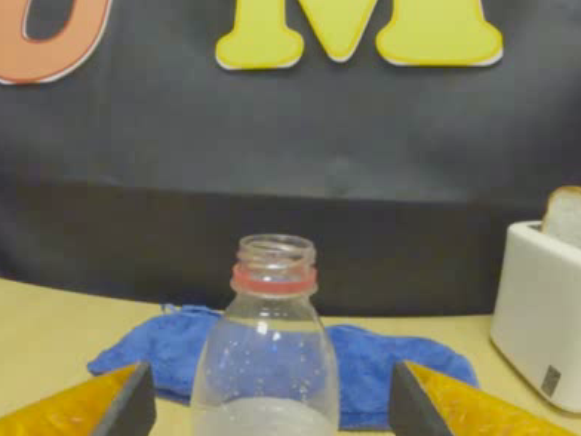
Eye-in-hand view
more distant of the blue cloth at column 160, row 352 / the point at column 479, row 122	The point at column 479, row 122.
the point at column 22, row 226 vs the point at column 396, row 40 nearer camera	The point at column 396, row 40.
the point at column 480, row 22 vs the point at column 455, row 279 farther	The point at column 455, row 279.
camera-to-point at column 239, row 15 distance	570mm.
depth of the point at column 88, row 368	399mm.
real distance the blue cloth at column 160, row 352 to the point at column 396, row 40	470mm.
